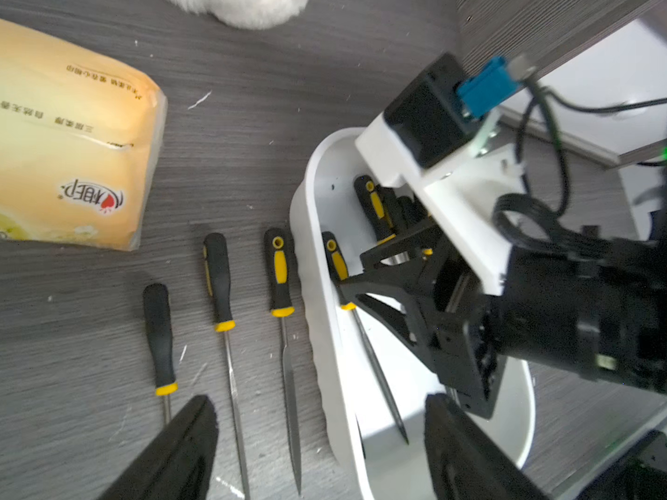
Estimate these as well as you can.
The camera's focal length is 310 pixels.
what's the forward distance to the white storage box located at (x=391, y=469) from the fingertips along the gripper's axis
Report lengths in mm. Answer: 72mm
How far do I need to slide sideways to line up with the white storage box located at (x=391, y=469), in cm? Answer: Right 5.8cm
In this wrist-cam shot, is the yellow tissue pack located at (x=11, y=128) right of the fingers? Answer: No
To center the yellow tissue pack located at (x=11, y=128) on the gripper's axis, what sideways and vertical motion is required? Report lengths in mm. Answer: Left 148mm, then up 63mm
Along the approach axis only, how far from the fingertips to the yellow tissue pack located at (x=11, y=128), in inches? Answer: 3.8in
